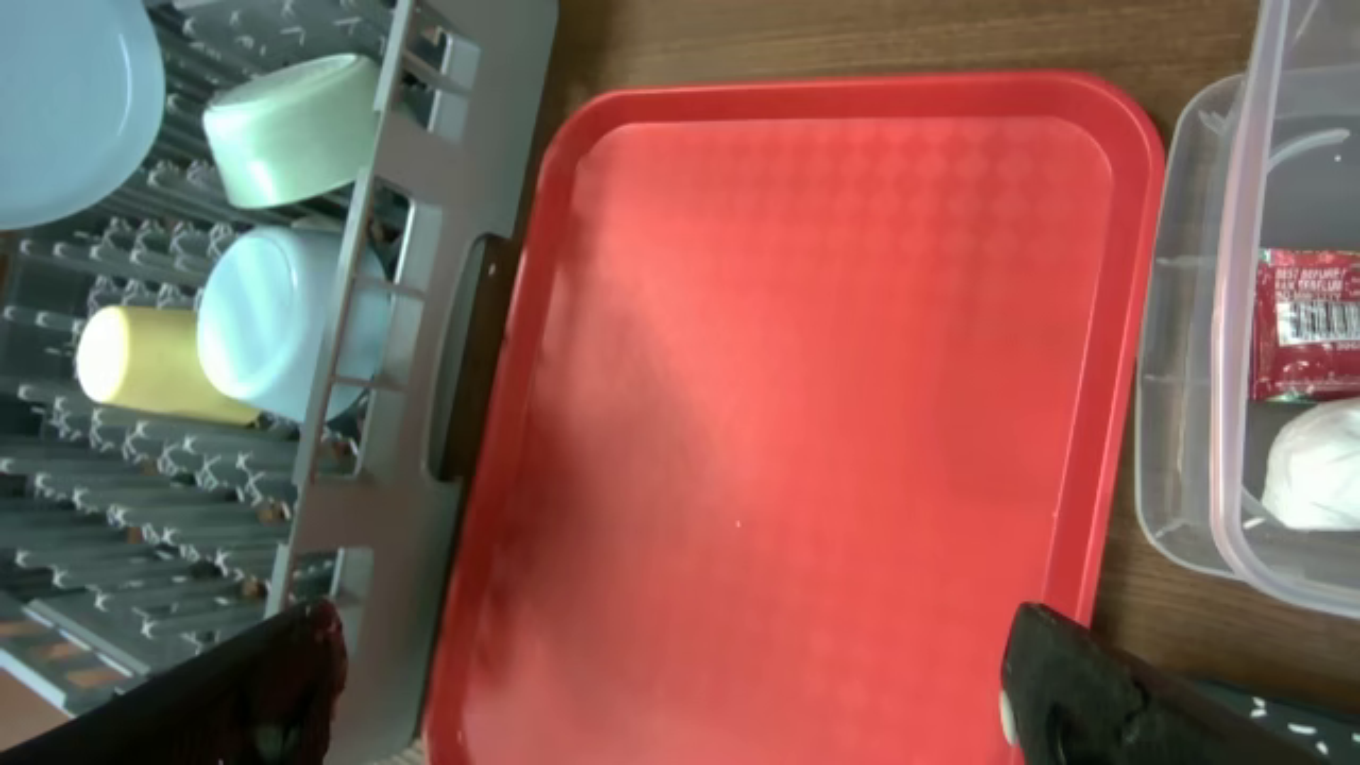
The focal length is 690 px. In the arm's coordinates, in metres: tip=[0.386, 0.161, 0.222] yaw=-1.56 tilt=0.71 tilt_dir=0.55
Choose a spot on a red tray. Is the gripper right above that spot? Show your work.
Red tray: at (795, 474)
Spot straight below the gripper: (888, 541)
Error right in the picture ~ -0.041 m
Error up in the picture ~ 0.028 m
Picture right, in the arm's axes = (cos(yaw), sin(yaw)) = (cos(-1.56), sin(-1.56)) = (0.011, -1.000)
Picture up, in the arm's axes = (-sin(yaw), cos(yaw)) = (1.000, 0.011)
Move = error right * picture right + error up * picture up = -0.041 * (0.011, -1.000) + 0.028 * (1.000, 0.011) = (0.028, 0.041) m
Goal = tip + move = (0.386, 0.161) + (0.028, 0.041) = (0.414, 0.202) m
Distance to move = sqrt(0.028**2 + 0.041**2) = 0.050 m
Lined up (within 0.02 m)? 0.050 >= 0.02, so no
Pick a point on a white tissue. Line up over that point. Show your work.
White tissue: at (1310, 498)
Spot straight below the gripper: (888, 541)
Error right in the picture ~ 0.135 m
Error up in the picture ~ 0.019 m
Picture right, in the arm's axes = (cos(yaw), sin(yaw)) = (cos(-1.56), sin(-1.56)) = (0.011, -1.000)
Picture up, in the arm's axes = (-sin(yaw), cos(yaw)) = (1.000, 0.011)
Move = error right * picture right + error up * picture up = 0.135 * (0.011, -1.000) + 0.019 * (1.000, 0.011) = (0.020, -0.135) m
Goal = tip + move = (0.386, 0.161) + (0.020, -0.135) = (0.406, 0.026) m
Distance to move = sqrt(0.020**2 + (-0.135)**2) = 0.136 m
Lined up already (within 0.02 m)? 0.136 >= 0.02, so no
